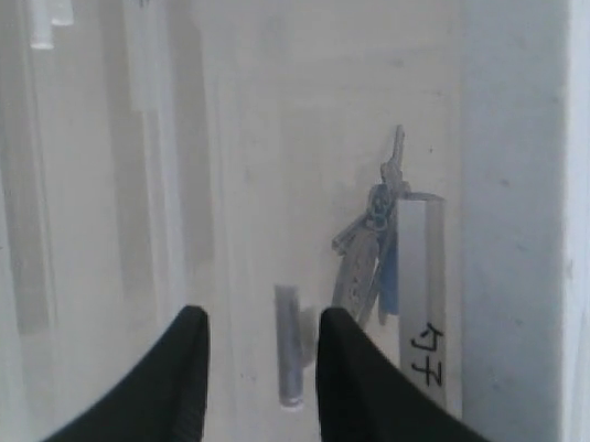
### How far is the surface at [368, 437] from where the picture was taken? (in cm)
7.7 cm

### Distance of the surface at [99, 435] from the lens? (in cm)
7.0 cm

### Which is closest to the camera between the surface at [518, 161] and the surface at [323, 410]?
The surface at [518, 161]

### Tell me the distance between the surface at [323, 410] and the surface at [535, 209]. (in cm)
5.7 cm

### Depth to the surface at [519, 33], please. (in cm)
8.5 cm

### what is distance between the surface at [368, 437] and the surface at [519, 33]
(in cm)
6.4 cm

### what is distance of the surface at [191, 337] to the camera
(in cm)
9.9 cm

